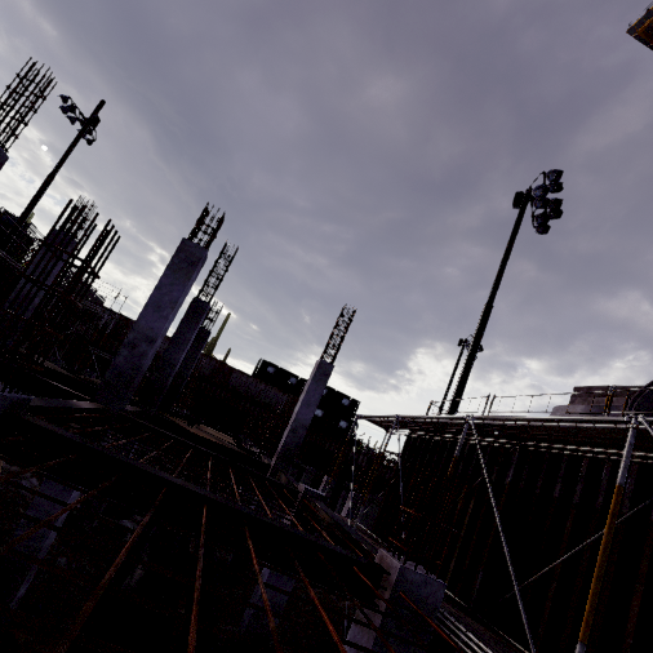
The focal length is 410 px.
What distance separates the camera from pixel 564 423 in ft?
23.3

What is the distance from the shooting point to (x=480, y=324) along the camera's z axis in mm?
16537

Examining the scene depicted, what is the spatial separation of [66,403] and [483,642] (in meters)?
7.92

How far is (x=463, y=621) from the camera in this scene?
7651 mm

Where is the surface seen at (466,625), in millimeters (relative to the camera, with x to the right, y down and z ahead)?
(2586, 5551, 7451)

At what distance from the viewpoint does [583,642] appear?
16.7 feet

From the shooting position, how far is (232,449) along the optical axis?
1386cm

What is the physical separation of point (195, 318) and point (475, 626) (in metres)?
11.5

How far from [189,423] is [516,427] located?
1037cm

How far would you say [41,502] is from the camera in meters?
7.76

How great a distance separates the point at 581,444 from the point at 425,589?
5.54 m

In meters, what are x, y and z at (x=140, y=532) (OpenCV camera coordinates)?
(-1.26, 1.40, 2.66)

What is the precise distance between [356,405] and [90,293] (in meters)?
28.8

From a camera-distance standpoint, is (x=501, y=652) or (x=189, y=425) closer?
(x=501, y=652)

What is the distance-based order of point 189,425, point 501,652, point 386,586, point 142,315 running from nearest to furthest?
1. point 386,586
2. point 501,652
3. point 142,315
4. point 189,425

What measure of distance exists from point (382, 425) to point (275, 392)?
25.5 metres

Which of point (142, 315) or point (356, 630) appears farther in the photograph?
point (142, 315)

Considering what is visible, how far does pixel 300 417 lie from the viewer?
1441cm

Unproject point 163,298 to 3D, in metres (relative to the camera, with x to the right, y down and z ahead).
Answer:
(-3.69, -0.60, 9.20)

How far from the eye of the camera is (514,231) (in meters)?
17.9

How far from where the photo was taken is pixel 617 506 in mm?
5609

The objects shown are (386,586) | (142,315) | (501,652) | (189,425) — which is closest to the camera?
(386,586)
